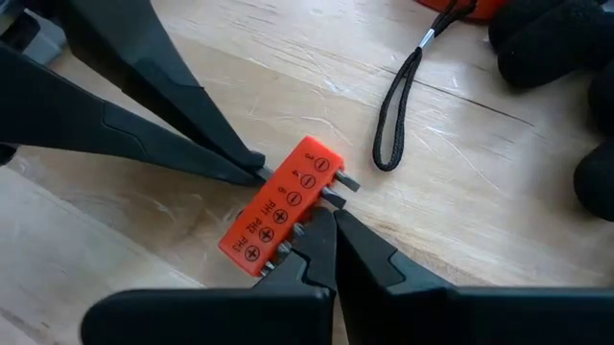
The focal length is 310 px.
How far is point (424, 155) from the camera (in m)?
0.116
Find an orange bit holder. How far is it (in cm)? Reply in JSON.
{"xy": [289, 195], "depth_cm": 10.6}
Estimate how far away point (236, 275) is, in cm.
11.1
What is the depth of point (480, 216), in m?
0.107
